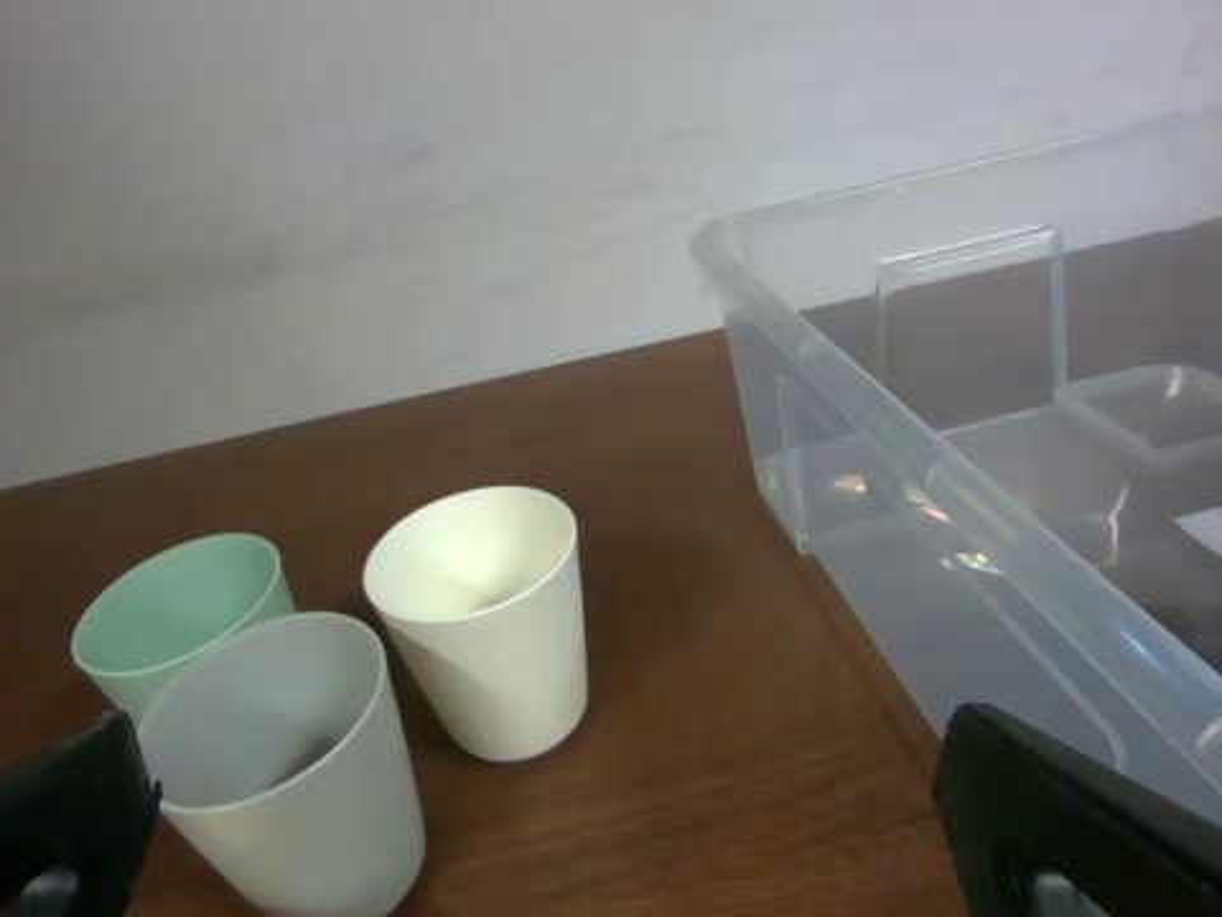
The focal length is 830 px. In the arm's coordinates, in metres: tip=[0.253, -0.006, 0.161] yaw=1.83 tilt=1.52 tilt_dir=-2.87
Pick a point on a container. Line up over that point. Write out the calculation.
Container: at (1045, 334)
Going straight down, the gripper lands: below the picture
Error right in the picture ~ 0.230 m
Error up in the picture ~ 0.328 m
Picture right, in the arm's axes = (cos(yaw), sin(yaw)) = (cos(1.83), sin(1.83)) = (-0.256, 0.967)
Picture up, in the arm's axes = (-sin(yaw), cos(yaw)) = (-0.967, -0.256)
Move = error right * picture right + error up * picture up = 0.230 * (-0.256, 0.967) + 0.328 * (-0.967, -0.256) = (-0.376, 0.138) m
New position = tip + move = (0.253, -0.006) + (-0.376, 0.138) = (-0.123, 0.132) m
Distance to move = sqrt((-0.376)**2 + 0.138**2) = 0.401 m
Lined up before moving (within 0.02 m)? 0.401 >= 0.02, so no
